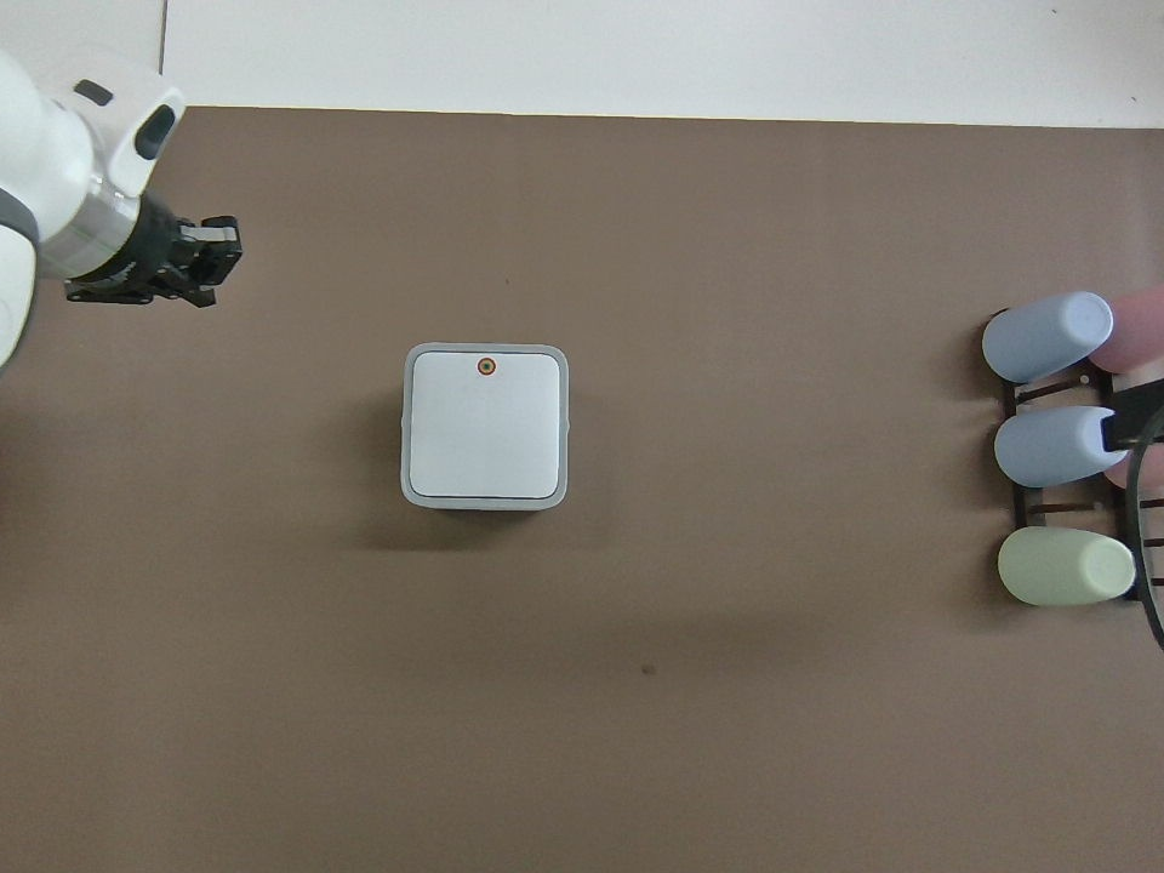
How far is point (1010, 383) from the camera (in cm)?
87.6
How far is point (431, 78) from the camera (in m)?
0.936
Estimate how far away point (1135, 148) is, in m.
0.929
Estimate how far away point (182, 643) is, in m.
0.849
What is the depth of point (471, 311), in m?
0.899
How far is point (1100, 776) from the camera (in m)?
0.841
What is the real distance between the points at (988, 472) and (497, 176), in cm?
61.9
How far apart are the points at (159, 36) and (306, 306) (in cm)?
36.1
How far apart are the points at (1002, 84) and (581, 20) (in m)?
0.484
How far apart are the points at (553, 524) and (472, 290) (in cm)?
26.7
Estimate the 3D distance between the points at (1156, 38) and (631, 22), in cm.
60.9
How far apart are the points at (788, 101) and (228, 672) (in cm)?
87.1
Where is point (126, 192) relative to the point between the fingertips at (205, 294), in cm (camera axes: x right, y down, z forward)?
2.8, -2.2, -19.9
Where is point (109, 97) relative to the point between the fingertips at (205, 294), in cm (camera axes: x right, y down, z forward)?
2.3, -7.1, -20.8
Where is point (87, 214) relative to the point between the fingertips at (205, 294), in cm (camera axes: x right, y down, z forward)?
1.8, -0.4, -22.2
